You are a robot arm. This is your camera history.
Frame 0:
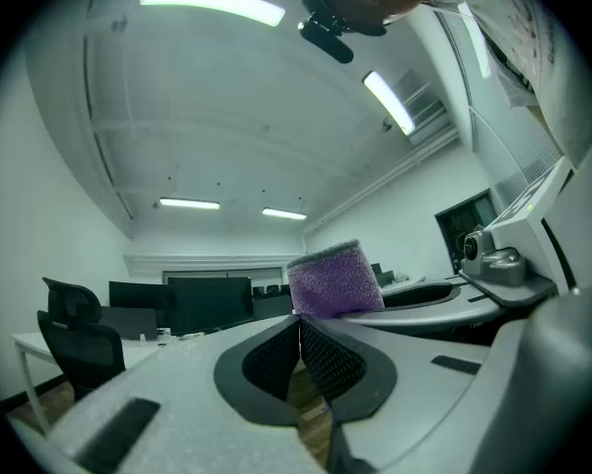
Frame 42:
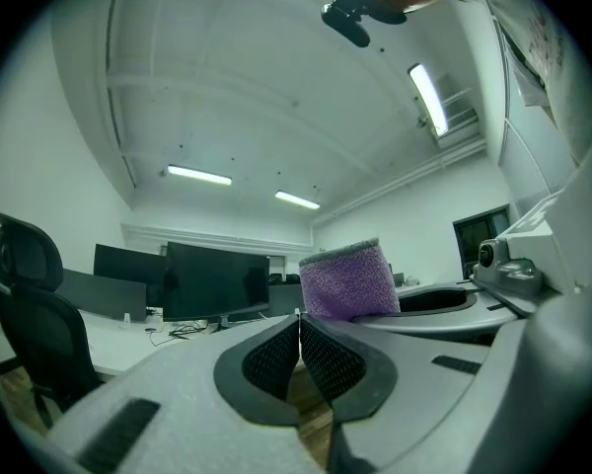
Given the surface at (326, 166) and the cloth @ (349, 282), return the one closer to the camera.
cloth @ (349, 282)
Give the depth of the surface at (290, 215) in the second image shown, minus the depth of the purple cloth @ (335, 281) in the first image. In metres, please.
4.68
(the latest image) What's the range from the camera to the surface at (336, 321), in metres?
0.10
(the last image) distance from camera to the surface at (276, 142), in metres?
2.57
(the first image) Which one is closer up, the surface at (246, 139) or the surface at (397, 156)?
surface at (246, 139)
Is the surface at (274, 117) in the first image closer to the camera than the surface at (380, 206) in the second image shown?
Yes.
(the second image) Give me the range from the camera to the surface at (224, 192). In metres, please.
3.73
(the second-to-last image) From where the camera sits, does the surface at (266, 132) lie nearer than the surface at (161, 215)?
Yes.
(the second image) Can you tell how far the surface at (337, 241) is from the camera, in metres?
4.10
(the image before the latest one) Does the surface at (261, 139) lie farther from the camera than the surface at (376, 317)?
Yes.
